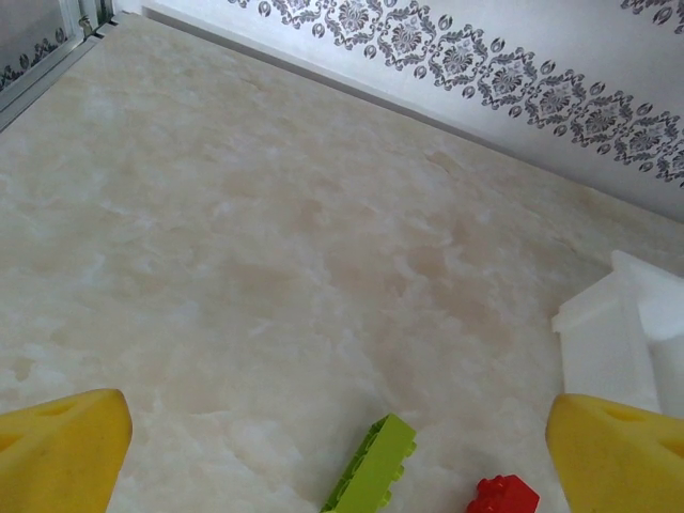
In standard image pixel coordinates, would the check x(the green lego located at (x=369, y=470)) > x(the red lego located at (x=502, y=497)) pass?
No
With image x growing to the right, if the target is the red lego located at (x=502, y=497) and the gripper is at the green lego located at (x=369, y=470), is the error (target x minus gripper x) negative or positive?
Positive
